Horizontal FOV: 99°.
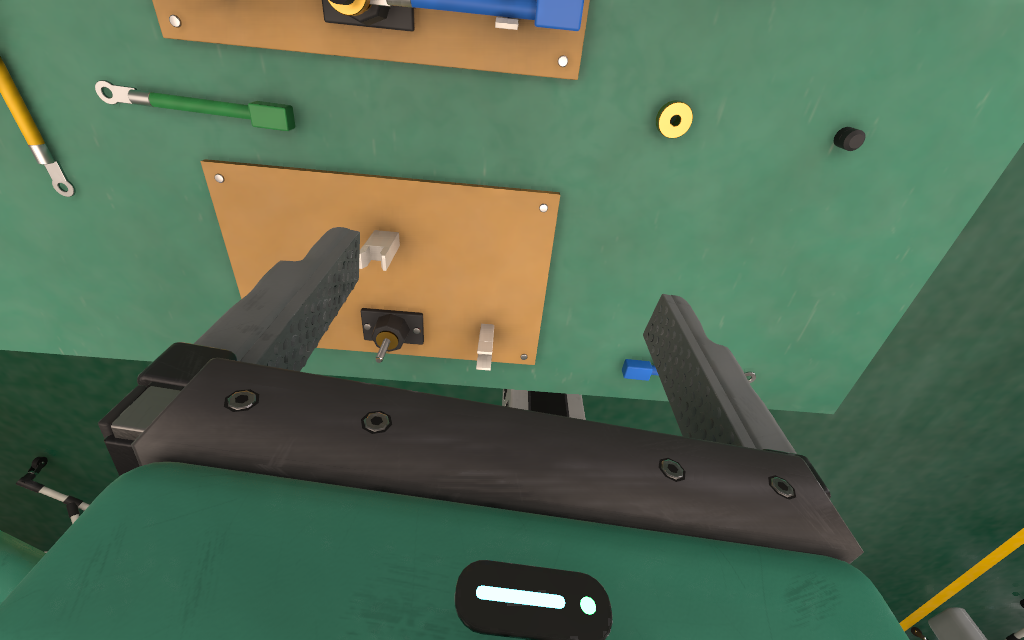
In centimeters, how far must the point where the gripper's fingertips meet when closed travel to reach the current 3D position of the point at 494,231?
30.5

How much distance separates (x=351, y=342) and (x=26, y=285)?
37.7 centimetres

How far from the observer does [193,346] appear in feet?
0.287

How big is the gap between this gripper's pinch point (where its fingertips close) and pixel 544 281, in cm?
32.9

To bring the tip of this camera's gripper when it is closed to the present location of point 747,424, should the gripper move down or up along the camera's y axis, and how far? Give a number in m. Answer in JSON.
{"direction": "down", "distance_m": 0.039}

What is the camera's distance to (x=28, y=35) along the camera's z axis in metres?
0.375

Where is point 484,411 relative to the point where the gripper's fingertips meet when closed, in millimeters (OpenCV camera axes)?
(-4, 29, -87)

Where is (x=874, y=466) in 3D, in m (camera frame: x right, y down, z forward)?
(1.612, 0.651, 1.956)

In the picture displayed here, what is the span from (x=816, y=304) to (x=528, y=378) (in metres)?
0.352

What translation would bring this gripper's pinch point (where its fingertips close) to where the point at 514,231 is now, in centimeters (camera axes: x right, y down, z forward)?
(0.3, -7.9, 29.3)

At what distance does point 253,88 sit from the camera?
15.54 inches

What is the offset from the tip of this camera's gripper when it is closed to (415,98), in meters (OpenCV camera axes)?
(-0.087, -0.187, 0.233)

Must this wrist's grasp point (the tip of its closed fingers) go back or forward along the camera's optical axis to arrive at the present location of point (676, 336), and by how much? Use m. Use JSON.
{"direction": "back", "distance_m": 0.019}

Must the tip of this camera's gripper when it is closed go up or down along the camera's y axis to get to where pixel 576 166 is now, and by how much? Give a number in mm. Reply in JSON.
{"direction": "up", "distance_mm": 137}

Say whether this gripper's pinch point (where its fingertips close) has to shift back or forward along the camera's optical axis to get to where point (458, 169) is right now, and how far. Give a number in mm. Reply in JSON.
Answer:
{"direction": "forward", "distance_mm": 267}

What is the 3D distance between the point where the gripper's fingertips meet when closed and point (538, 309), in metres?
0.348

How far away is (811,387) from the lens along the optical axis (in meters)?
0.580

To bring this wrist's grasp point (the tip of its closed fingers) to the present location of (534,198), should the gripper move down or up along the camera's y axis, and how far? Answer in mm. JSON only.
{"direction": "up", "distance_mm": 108}

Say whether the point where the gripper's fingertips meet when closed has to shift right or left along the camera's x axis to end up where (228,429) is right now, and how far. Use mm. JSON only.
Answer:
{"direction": "left", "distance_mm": 41}

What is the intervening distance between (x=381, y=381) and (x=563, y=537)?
1.757 meters
